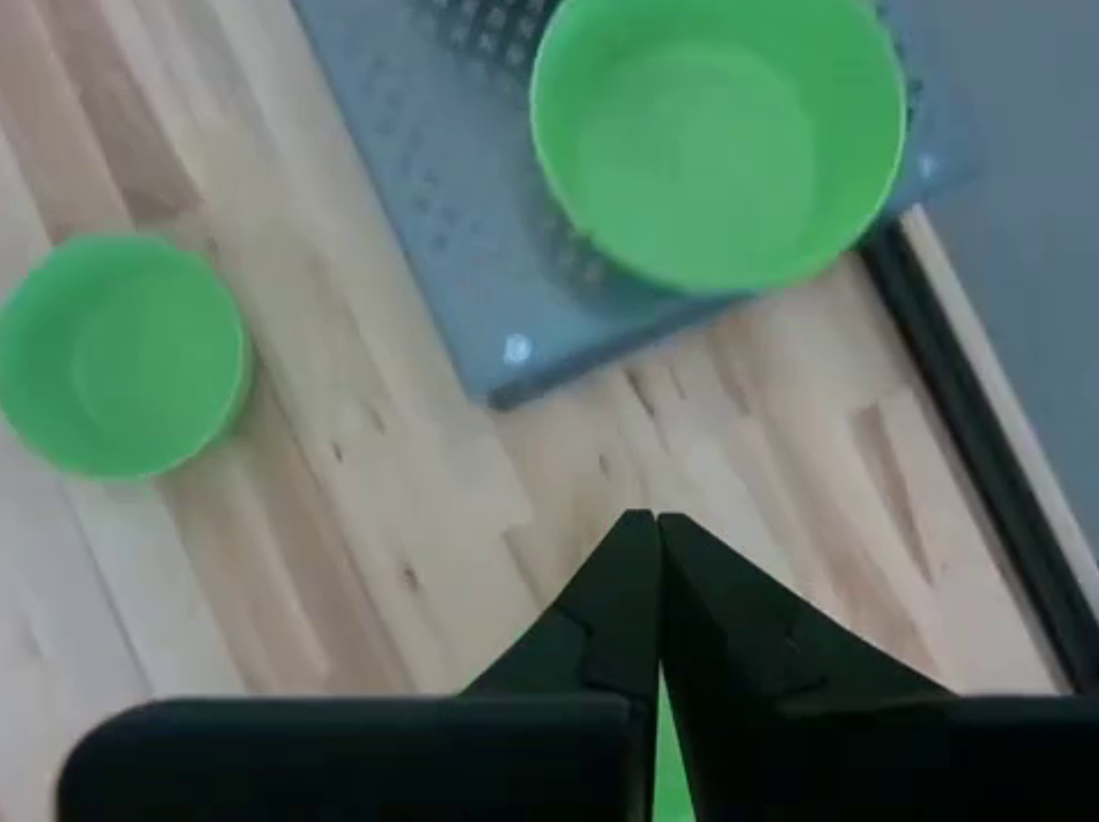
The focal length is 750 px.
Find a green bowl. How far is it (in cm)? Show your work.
Position in the image: (123, 353)
Endpoints: (120, 236), (120, 477)
Size in pixels = 477 - 236 = 241 px
Physical size ≈ 11.8 cm
Depth = focal length × physical size / size in pixels = 750 × 11.8 / 241 = 36.7 cm
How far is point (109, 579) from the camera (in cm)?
38.9
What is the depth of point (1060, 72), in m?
1.364
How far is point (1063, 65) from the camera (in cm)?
136.5
